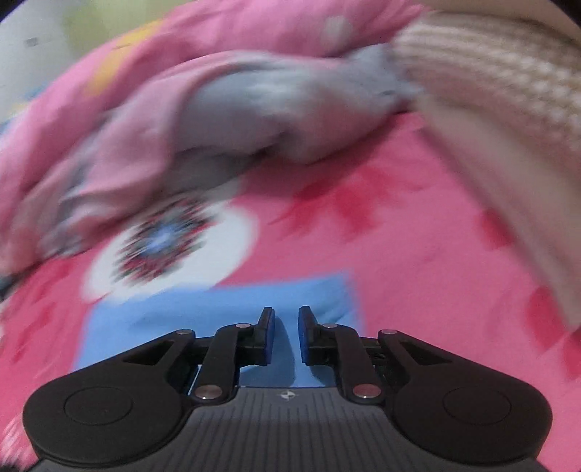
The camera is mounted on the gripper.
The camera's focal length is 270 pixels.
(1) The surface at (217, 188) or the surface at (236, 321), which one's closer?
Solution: surface at (236, 321)
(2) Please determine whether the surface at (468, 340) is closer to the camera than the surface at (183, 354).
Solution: no
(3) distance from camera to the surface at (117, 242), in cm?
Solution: 30.7
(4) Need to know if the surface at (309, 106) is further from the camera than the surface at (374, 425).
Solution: yes
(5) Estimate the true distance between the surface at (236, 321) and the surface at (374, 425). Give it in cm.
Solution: 12.7
